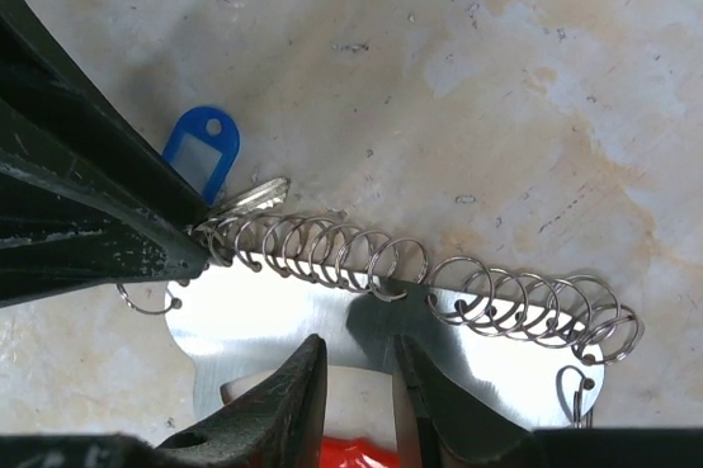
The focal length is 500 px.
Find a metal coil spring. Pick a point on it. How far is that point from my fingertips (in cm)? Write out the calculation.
Where the fingertips would meet: at (361, 345), depth ≈ 14.9 cm
Metal coil spring: at (314, 249), depth ≈ 17.0 cm
Ahead = object depth − fingertip depth = 17.0 − 14.9 = 2.1 cm
Right of the fingertips ≈ -1.7 cm
Down from the fingertips ≈ -3.0 cm
Distance = √(ahead² + right² + down²) = √(2.1² + (-1.7)² + (-3.0)²) = 4.0 cm
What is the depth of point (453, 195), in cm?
16.3
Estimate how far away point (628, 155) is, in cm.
15.5
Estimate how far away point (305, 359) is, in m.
0.118
